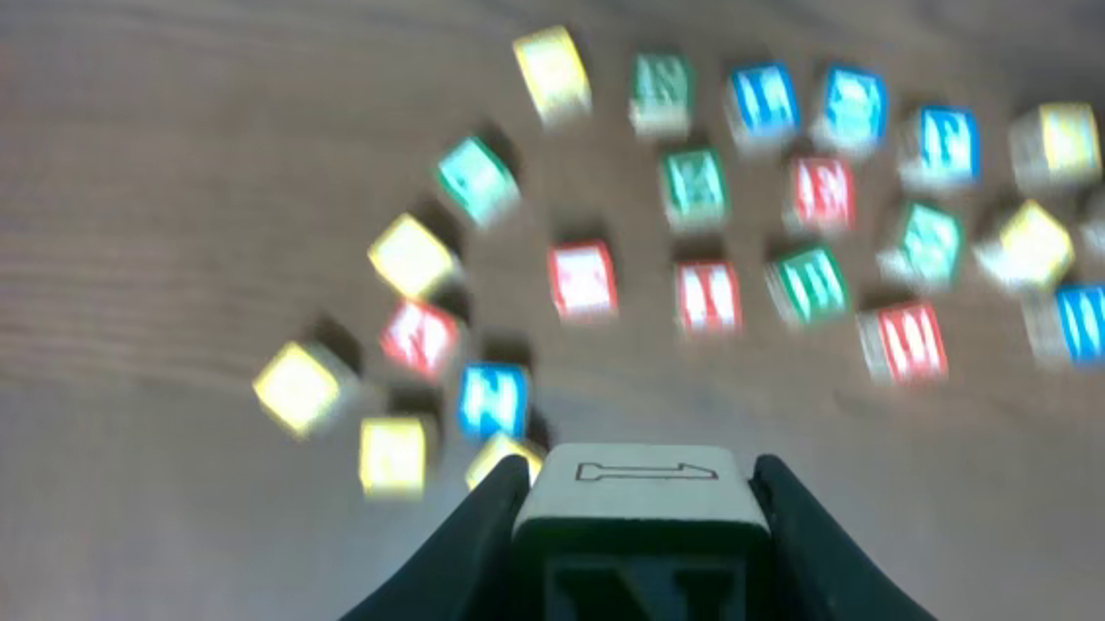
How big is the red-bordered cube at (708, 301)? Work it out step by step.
Actual size ≈ 3.5 cm
Edges: (706, 262), (710, 330)
Apparent size = √((710 - 706)² + (330 - 262)²) = 68 px
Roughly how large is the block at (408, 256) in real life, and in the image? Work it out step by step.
Actual size ≈ 3.9 cm
Edges: (384, 232), (438, 286)
Apparent size = √((438 - 384)² + (286 - 232)²) = 76 px
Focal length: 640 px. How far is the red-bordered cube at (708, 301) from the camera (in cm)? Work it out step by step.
Distance = focal length · actual size / apparent size = 640 · 3.5 / 68 = 32.9 cm
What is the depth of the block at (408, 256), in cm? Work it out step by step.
Distance = focal length · actual size / apparent size = 640 · 3.9 / 76 = 32.8 cm
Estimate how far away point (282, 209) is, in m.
0.353
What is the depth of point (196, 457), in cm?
33.5
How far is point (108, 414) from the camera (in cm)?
33.6
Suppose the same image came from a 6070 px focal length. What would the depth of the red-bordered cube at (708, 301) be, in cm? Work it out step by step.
Distance = focal length · actual size / apparent size = 6070 · 3.5 / 68 = 312.4 cm
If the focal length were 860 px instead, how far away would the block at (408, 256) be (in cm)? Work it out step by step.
Distance = focal length · actual size / apparent size = 860 · 3.9 / 76 = 44.1 cm
